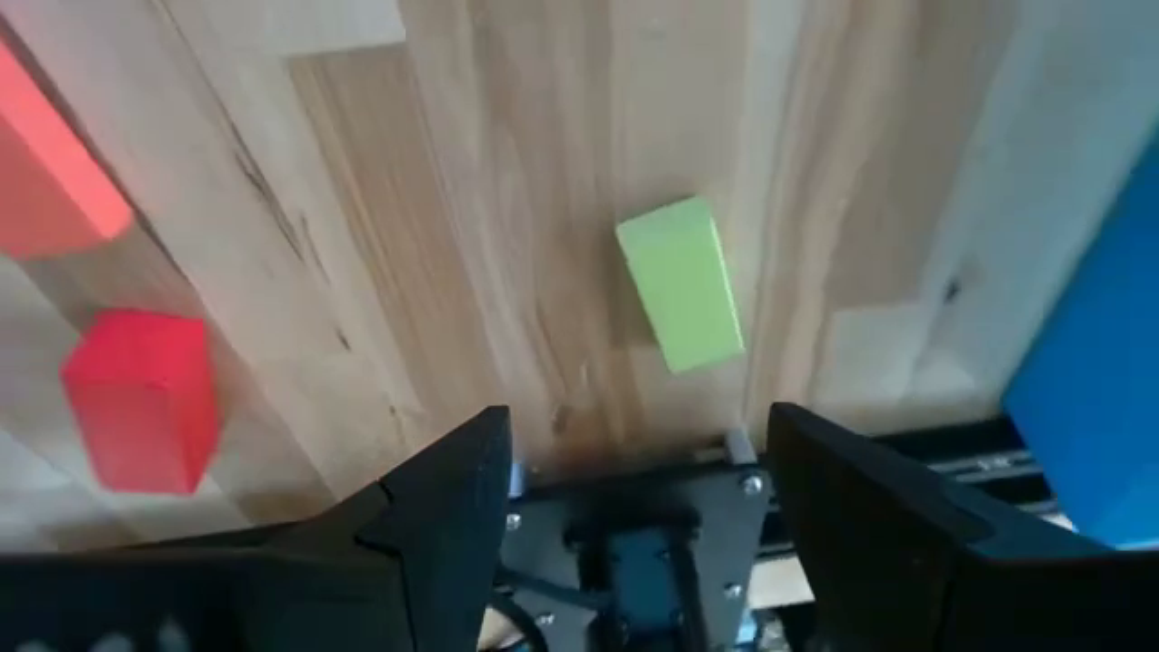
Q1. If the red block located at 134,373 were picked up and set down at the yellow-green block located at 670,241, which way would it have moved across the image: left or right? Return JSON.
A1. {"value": "right"}

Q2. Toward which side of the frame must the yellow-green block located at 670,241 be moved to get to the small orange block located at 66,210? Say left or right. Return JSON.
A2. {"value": "left"}

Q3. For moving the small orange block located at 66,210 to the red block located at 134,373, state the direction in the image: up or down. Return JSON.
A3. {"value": "down"}

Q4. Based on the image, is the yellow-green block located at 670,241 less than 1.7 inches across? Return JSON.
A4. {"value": true}

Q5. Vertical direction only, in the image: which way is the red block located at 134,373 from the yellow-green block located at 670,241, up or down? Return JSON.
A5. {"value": "down"}

